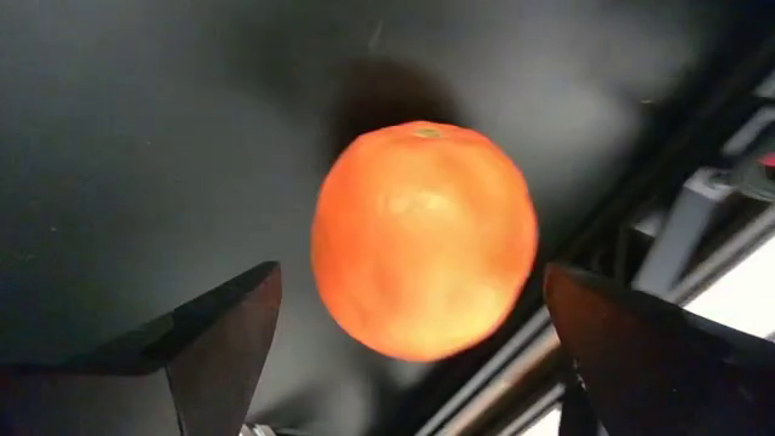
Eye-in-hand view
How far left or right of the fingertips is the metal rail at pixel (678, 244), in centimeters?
11.7 cm to the right, approximately.
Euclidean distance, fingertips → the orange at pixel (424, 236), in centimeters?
1.4 cm, roughly.
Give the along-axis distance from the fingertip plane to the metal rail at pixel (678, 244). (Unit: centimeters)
About 5.8 cm along the axis.
